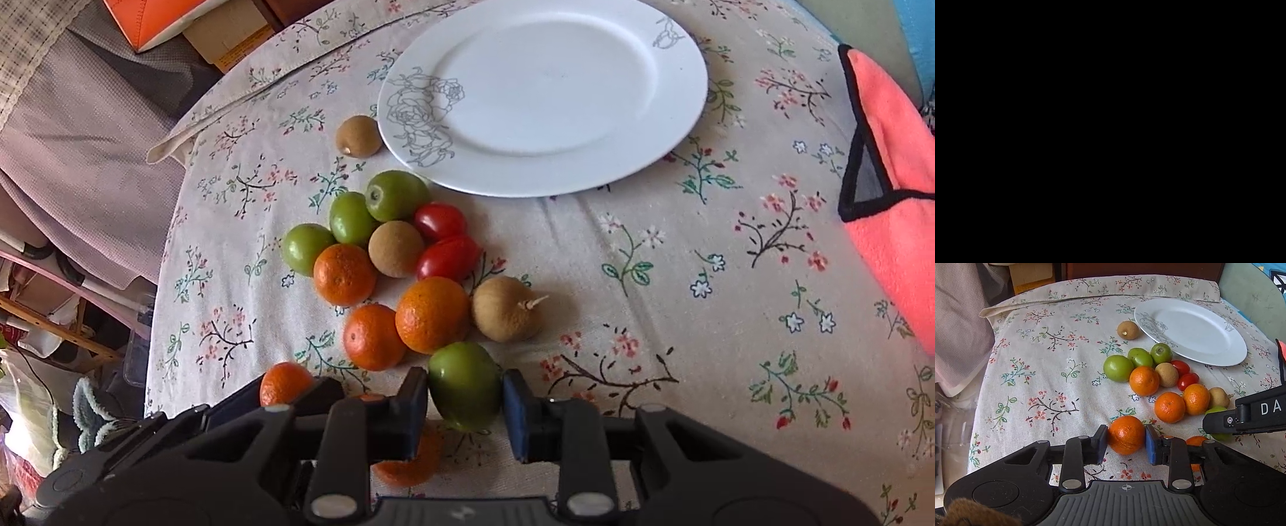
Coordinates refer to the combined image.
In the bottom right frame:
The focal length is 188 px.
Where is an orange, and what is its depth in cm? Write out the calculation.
Location: (1126, 434)
Edge pixels: (1126, 415), (1127, 455)
Apparent size = √((1127 - 1126)² + (455 - 415)²) = 40 px
Actual size ≈ 3.1 cm
Distance from the camera = focal length × actual size / apparent size = 188 × 3.1 / 40 = 14.6 cm
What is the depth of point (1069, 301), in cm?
34.5
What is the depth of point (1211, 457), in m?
0.077
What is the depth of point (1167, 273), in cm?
41.3
